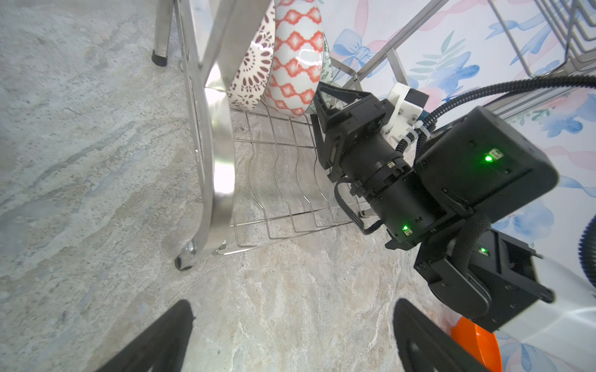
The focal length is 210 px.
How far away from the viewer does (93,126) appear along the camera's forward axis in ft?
0.642

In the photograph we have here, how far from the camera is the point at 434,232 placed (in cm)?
18.5

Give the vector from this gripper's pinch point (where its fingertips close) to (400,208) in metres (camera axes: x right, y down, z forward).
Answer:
(0.099, -0.035, 0.096)

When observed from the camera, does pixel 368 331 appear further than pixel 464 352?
Yes

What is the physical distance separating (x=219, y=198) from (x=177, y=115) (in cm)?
20.3

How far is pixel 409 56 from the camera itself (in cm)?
48.7

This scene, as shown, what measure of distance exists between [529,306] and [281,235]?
0.758 feet

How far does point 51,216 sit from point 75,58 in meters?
0.149

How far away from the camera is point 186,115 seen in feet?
0.833

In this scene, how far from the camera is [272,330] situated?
234 mm

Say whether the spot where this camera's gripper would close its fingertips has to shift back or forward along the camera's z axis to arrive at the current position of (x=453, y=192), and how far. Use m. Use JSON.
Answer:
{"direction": "forward", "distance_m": 0.062}

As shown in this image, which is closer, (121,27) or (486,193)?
(486,193)

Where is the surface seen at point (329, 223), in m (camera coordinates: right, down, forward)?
(0.059, 0.051, 0.342)

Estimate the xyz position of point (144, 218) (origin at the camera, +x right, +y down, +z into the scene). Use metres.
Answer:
(-0.141, 0.024, 0.197)

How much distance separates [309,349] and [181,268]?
0.176 metres

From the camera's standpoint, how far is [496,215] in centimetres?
14.7

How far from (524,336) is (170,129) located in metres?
0.382

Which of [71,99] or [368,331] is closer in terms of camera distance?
[71,99]

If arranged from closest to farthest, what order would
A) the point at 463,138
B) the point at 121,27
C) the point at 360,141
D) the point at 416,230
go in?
1. the point at 463,138
2. the point at 416,230
3. the point at 360,141
4. the point at 121,27

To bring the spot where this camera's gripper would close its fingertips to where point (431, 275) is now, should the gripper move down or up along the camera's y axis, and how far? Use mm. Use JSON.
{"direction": "down", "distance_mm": 20}

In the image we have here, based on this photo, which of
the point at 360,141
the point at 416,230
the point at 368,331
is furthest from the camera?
the point at 368,331

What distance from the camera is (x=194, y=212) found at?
0.225 m

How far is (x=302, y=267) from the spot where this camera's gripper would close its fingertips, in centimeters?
19.6

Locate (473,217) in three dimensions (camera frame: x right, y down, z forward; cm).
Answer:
(13.2, 1.8, 15.3)

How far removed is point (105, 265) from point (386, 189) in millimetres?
252

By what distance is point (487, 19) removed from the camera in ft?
1.393

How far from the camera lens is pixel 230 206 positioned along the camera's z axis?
0.101m
